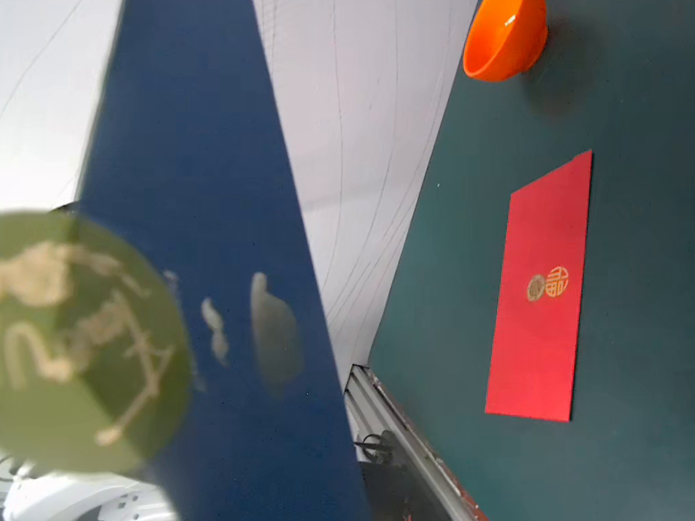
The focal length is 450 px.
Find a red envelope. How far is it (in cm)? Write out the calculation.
Position in the image: (538, 318)
Edge pixels: (527, 417), (554, 171)
Span in pixels = √((554 − 527)² + (417 − 171)²) = 247 px
Physical span ≈ 21.5 cm
Depth = focal length × physical span ÷ span in pixels = 450 × 21.5 ÷ 247 = 39.2 cm
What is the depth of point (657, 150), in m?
0.33
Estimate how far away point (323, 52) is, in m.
0.66
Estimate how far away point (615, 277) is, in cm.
33.9
